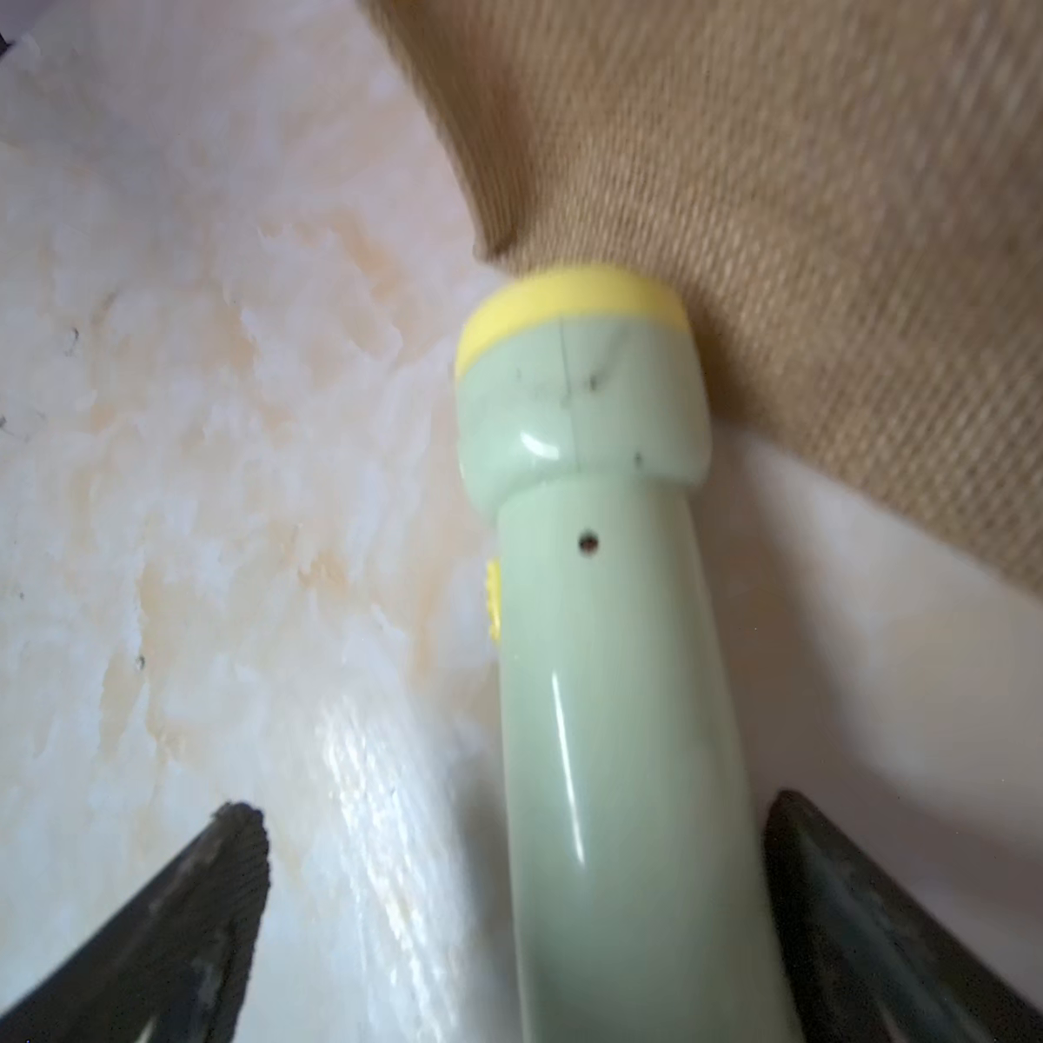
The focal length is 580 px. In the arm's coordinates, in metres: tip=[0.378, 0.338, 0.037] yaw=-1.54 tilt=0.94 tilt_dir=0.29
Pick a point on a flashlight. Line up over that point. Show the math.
Flashlight: pixel (603, 633)
Spot straight below the gripper: (518, 834)
Offset right in the image ≈ 0.019 m
Offset up in the image ≈ 0.025 m
Image right, in the arm's axes = (cos(yaw), sin(yaw)) = (cos(-1.54), sin(-1.54)) = (0.031, -1.000)
Image up, in the arm's axes = (-sin(yaw), cos(yaw)) = (1.000, 0.031)
Move = offset right · image right + offset up · image up = 0.019 · (0.031, -1.000) + 0.025 · (1.000, 0.031) = (0.026, -0.018) m
Target = tip + move = (0.378, 0.338) + (0.026, -0.018) = (0.404, 0.320) m
Distance to move = √(0.026² + (-0.018)²) = 0.032 m
Lined up before the move (within 0.02 m)? 0.032 ≥ 0.02, so no
